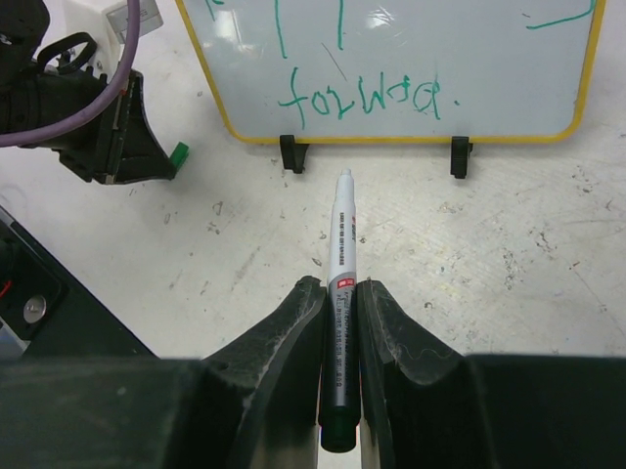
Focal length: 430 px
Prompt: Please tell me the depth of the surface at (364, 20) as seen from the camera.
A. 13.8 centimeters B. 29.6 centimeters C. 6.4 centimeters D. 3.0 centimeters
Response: B

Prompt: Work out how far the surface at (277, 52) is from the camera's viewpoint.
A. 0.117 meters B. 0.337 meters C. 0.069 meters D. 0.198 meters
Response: B

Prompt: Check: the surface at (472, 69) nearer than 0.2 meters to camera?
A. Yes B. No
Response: B

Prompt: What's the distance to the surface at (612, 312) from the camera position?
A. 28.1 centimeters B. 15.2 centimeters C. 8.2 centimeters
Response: A

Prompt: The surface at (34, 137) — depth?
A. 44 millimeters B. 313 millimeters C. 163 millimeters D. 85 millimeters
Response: B

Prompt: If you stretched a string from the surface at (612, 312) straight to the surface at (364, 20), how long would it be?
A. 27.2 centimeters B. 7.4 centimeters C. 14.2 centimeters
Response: A

